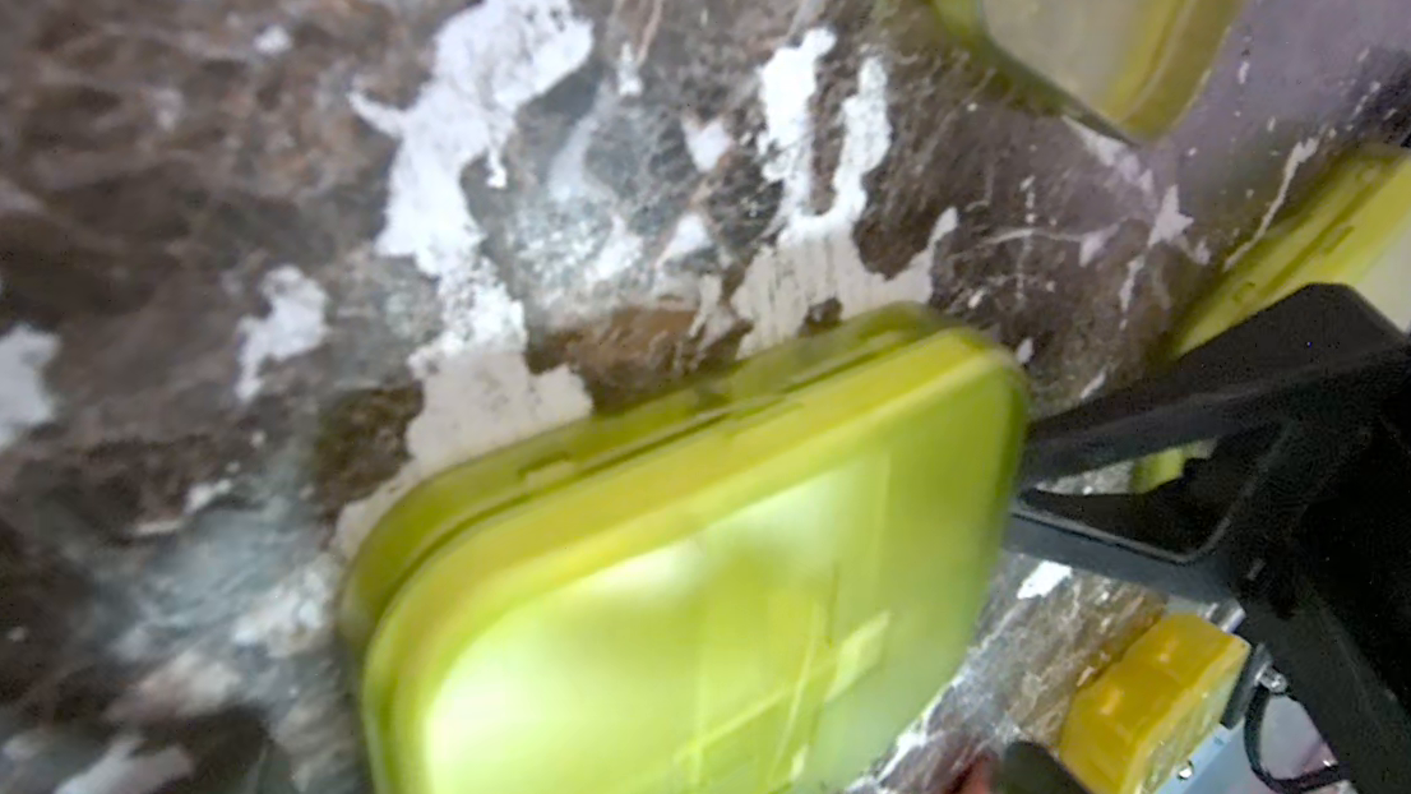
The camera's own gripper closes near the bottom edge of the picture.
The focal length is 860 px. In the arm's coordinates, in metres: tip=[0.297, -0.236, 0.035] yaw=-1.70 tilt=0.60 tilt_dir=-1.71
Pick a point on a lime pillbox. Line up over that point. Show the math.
Lime pillbox: pixel (676, 661)
Going straight down, the gripper lands at: (626, 767)
Error right in the picture ≈ 0.007 m
Error up in the picture ≈ 0.011 m
Picture right, in the arm's axes = (cos(yaw), sin(yaw)) = (cos(-1.70), sin(-1.70)) = (-0.129, -0.992)
Picture up, in the arm's axes = (-sin(yaw), cos(yaw)) = (0.992, -0.129)
Move = error right * picture right + error up * picture up = 0.007 * (-0.129, -0.992) + 0.011 * (0.992, -0.129) = (0.010, -0.008) m
Goal = tip + move = (0.297, -0.236) + (0.010, -0.008) = (0.307, -0.244) m
Length of the move = sqrt(0.010^2 + (-0.008)^2) = 0.013 m
Lined up already (within 0.02 m)? 0.013 < 0.02, so yes
